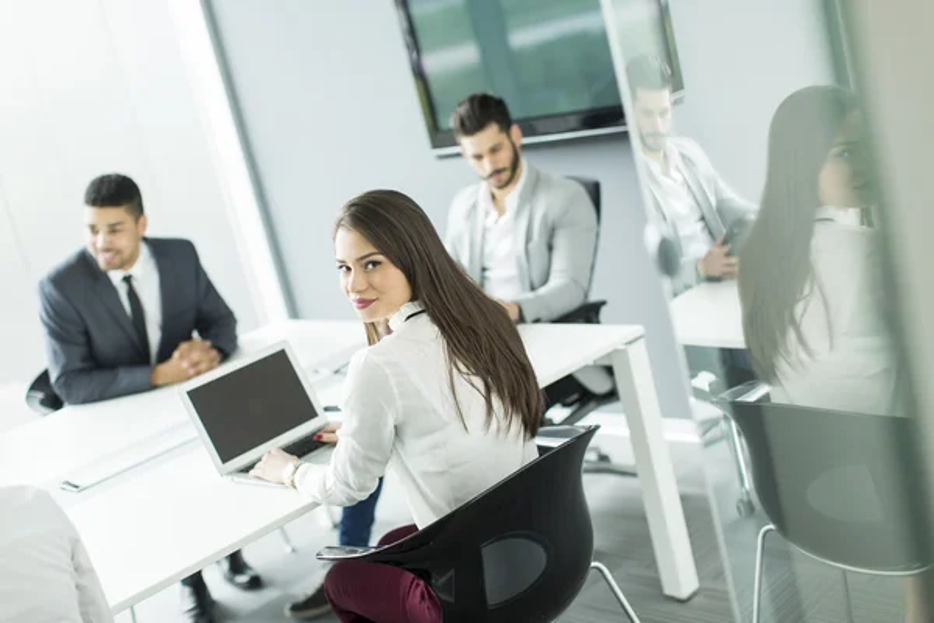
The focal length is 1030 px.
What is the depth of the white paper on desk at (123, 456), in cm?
263.5
